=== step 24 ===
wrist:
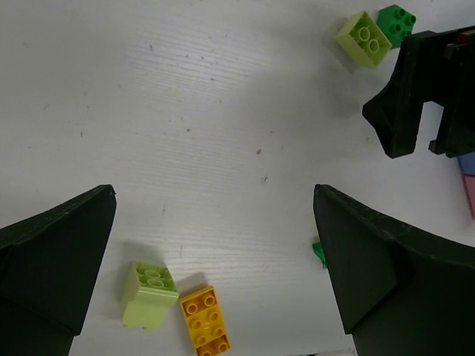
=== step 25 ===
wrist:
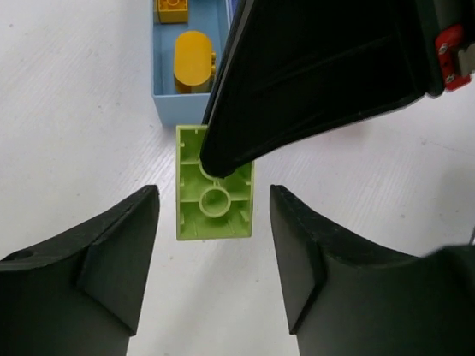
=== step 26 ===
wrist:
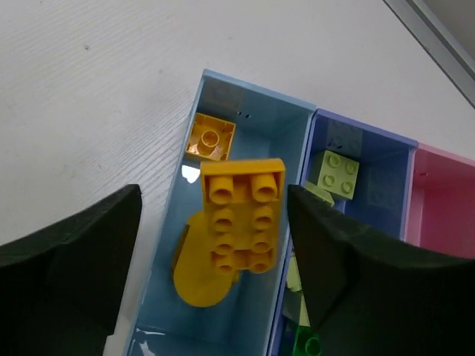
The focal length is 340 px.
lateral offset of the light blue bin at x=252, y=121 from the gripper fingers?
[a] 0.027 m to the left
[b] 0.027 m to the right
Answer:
[b] 0.027 m to the right
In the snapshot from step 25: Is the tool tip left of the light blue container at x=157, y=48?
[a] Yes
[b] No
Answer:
[b] No
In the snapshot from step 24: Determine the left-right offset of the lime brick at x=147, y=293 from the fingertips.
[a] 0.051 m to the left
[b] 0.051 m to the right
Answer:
[a] 0.051 m to the left
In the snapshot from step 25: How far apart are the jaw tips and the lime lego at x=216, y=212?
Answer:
0.009 m
